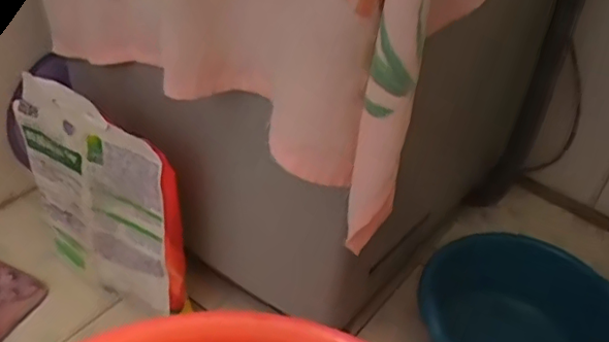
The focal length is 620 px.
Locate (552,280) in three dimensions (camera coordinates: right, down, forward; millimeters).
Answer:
(365, 162, 904)

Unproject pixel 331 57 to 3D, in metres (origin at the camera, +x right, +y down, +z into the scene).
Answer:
(0.021, -0.089, 0.481)

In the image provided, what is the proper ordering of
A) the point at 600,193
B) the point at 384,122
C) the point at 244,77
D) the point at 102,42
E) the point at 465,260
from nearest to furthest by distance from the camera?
the point at 384,122 → the point at 244,77 → the point at 102,42 → the point at 465,260 → the point at 600,193

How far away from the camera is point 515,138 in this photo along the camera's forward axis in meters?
1.147

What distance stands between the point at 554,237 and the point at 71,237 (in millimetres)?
825

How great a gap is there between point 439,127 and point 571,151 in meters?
0.248

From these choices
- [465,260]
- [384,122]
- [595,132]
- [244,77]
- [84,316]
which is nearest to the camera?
[384,122]

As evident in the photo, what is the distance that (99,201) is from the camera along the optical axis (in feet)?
2.591

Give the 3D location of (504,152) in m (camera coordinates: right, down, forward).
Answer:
(0.391, -0.035, 1.207)

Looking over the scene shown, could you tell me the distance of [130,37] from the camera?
703 mm

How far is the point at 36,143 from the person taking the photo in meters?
0.818

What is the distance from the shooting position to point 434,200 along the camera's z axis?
1431 millimetres

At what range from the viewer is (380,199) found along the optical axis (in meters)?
0.560

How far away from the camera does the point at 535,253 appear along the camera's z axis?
2.962 ft

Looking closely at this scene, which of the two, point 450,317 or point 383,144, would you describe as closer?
point 383,144

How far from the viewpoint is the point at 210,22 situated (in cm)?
55.7

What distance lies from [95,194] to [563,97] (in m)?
0.717

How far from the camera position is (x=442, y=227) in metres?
1.043

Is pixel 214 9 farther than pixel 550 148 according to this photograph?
No

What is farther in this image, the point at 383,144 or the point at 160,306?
the point at 160,306

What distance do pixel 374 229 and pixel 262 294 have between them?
11.92 inches

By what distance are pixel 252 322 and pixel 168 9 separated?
0.974 ft

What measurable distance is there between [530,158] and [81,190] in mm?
831
